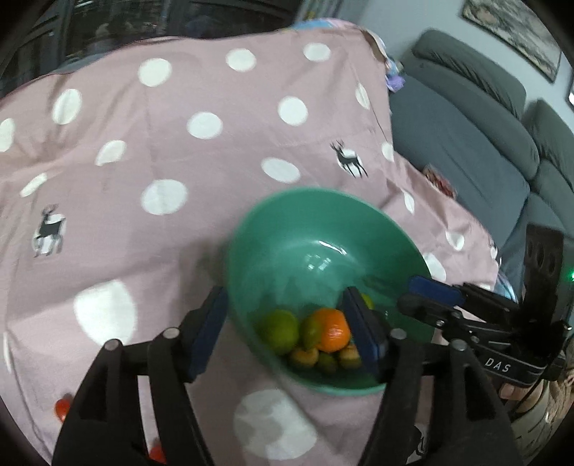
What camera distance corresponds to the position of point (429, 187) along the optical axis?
1.650ft

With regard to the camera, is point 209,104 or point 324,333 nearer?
point 324,333

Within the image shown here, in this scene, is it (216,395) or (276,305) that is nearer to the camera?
(216,395)

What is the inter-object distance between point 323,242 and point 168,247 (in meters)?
0.19

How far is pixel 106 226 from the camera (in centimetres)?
21.1

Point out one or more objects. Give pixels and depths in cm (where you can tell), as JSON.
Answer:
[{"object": "green bowl", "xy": [323, 229], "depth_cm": 26.9}, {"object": "grey sofa", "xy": [484, 125]}, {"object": "cloth", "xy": [143, 143], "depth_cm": 31.3}]

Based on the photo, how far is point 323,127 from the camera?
47.1 centimetres

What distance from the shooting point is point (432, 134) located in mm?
533

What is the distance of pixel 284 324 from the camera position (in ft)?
0.56

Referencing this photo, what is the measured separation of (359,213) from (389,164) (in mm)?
386

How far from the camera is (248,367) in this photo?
0.15 meters

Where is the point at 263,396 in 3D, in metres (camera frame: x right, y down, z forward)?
(-0.019, 0.125, 0.136)

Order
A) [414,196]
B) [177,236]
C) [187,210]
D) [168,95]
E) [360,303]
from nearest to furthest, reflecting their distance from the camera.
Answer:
[360,303] → [177,236] → [187,210] → [168,95] → [414,196]

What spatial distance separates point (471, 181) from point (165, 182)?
76.9cm

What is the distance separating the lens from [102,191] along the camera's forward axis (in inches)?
9.41

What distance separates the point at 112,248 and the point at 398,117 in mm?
775

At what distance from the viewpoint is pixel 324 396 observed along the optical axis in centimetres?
16.0

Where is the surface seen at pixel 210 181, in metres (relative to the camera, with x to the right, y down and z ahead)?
(-0.118, -0.080, 0.311)
